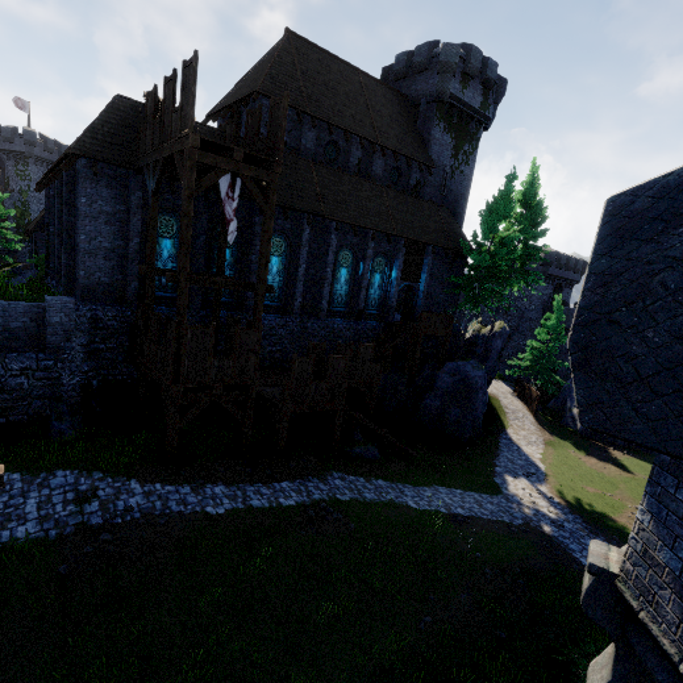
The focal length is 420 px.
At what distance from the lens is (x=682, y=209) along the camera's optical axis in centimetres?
300

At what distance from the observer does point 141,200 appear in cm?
1864

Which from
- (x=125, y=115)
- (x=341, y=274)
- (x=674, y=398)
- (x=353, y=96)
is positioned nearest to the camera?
(x=674, y=398)

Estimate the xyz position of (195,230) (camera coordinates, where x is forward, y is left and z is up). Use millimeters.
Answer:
(20611, 7096, 5313)

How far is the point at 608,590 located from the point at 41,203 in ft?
243

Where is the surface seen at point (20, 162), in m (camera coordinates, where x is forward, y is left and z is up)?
(56.62, 42.88, 23.75)

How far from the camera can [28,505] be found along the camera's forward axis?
11.6m

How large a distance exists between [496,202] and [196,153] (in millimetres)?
23328

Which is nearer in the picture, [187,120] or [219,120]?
[187,120]

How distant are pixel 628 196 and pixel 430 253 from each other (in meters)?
28.7

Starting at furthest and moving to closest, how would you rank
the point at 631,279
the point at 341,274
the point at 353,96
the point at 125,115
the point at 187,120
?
the point at 353,96, the point at 341,274, the point at 125,115, the point at 187,120, the point at 631,279

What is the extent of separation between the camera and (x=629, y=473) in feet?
97.7

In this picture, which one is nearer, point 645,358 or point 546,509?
point 645,358

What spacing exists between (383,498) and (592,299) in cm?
1660

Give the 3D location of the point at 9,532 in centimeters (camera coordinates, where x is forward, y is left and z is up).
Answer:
(1071, 884, -510)

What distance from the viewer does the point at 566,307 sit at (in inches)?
2147

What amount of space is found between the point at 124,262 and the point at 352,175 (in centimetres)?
1535

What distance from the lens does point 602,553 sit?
3770 millimetres

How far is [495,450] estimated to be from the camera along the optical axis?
30.5 m

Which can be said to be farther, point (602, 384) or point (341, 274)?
point (341, 274)

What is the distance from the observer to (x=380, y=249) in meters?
28.6

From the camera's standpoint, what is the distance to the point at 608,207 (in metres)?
3.35

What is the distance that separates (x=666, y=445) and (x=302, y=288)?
2259 centimetres
